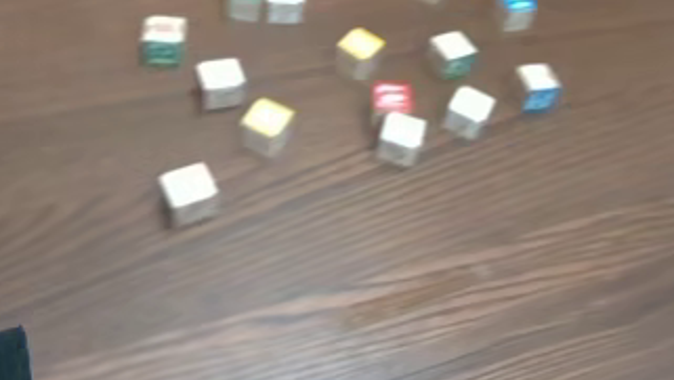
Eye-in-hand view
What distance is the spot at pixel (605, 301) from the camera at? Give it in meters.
0.528 m
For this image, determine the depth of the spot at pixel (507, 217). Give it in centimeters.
55.9 cm
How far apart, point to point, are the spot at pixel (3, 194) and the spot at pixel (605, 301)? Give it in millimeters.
454 mm
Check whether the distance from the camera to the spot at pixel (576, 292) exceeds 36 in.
No
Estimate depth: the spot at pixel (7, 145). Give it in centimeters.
51.7 cm
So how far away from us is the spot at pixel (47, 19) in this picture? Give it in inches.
23.6 in
